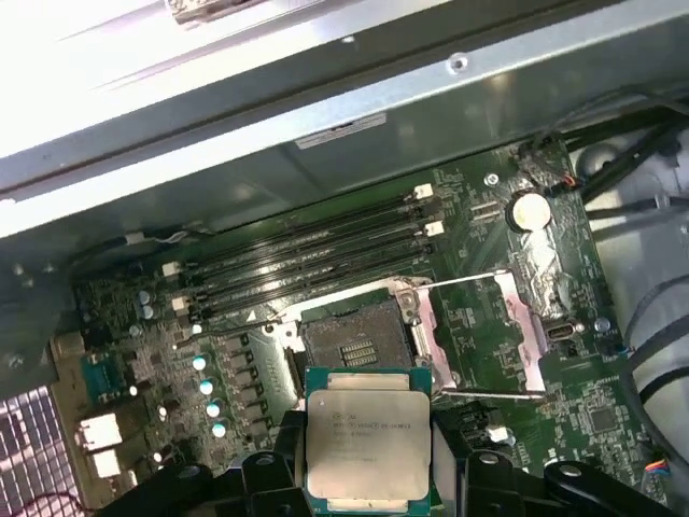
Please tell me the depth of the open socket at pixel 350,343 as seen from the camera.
About 9.8 in.
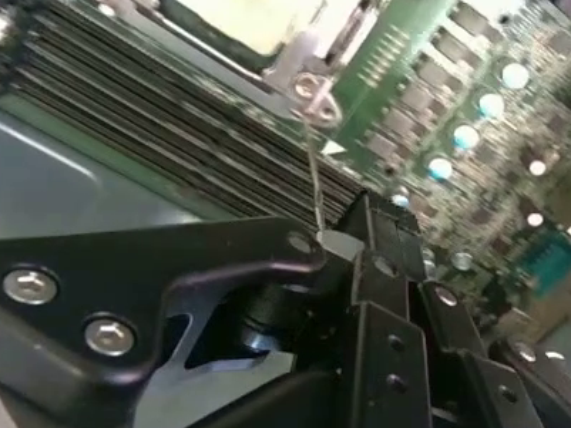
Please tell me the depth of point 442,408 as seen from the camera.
About 3.8 in.
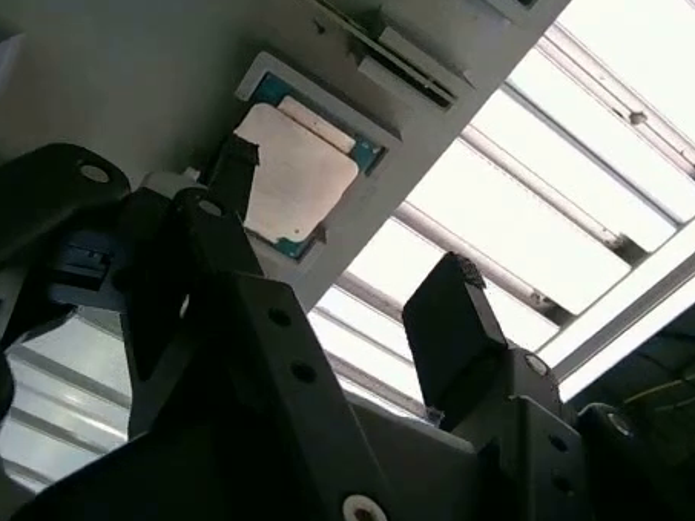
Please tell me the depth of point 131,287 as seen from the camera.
About 4.2 in.
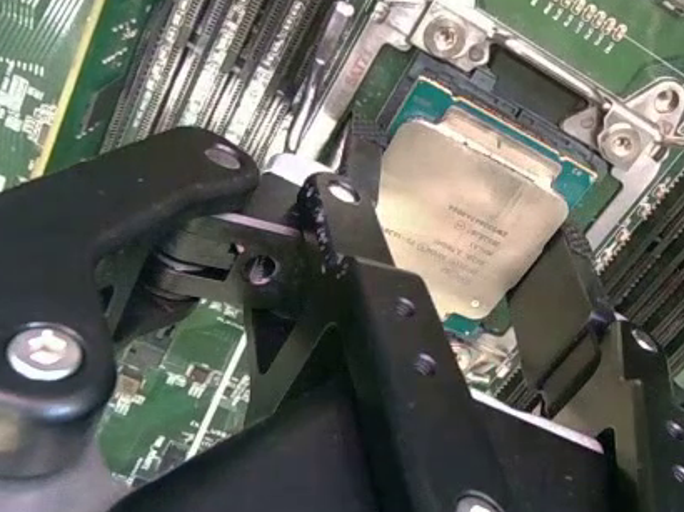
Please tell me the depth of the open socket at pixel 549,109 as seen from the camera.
About 5.7 in.
